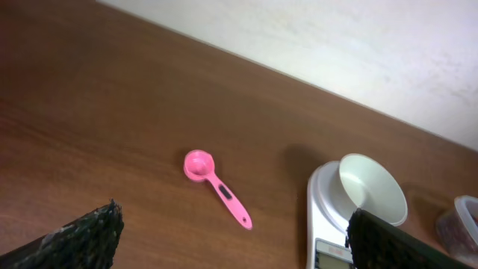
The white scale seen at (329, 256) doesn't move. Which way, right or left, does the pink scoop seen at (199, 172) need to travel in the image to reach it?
Right
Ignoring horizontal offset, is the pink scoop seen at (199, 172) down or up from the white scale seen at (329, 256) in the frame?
Up
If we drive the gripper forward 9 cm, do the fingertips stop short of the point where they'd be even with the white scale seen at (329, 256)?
Yes
